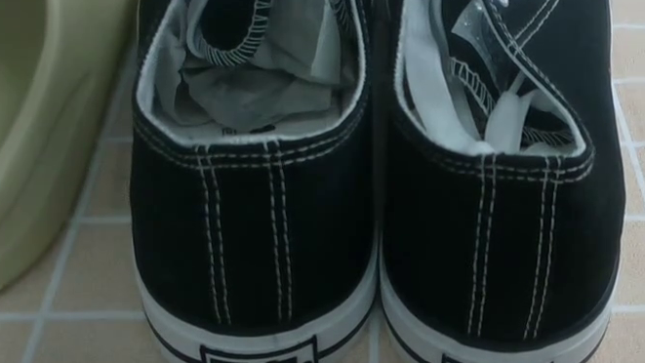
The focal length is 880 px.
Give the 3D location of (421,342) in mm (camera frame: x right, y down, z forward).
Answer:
(27, 44, 242)

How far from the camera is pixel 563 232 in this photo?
0.209 meters

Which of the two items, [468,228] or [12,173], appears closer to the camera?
[468,228]

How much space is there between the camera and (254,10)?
25.7 centimetres

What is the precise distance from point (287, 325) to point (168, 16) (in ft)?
0.286

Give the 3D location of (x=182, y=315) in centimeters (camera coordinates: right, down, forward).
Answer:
(-3.6, 3.6, 24.2)

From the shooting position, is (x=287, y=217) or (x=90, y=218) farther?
(x=90, y=218)

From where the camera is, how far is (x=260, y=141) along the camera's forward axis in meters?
0.209

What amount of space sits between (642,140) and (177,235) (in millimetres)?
193

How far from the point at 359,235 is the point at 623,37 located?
0.204 m

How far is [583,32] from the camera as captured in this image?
0.729 ft

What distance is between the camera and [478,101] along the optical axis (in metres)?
0.219

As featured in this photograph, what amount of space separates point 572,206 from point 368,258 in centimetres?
7.0

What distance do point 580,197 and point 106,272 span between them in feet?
0.540

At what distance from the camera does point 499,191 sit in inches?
8.05

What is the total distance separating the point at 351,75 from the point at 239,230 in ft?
0.189

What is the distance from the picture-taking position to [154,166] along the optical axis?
0.722 feet

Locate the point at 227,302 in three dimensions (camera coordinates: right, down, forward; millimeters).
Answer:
(-24, 31, 234)

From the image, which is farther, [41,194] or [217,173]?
[41,194]

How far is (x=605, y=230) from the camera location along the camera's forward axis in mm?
218

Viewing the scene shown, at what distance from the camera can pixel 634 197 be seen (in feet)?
1.010
